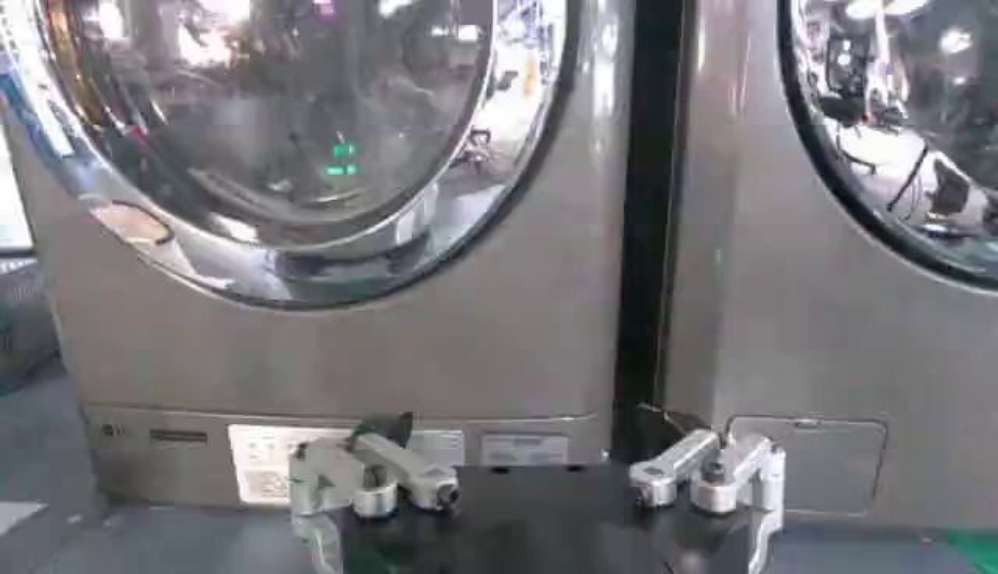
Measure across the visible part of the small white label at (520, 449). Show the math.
Real size: about 9.9 cm
Opposite edges: (482, 449), (568, 449)
Apparent size = 568 - 482 = 86 px
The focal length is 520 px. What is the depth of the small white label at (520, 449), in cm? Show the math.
Depth = focal length * real size / apparent size = 520 * 9.9 / 86 = 59.9 cm
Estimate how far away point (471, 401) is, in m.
0.59
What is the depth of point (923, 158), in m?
0.49
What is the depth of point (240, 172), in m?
0.55
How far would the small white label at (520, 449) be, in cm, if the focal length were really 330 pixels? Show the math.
Depth = focal length * real size / apparent size = 330 * 9.9 / 86 = 38.0 cm
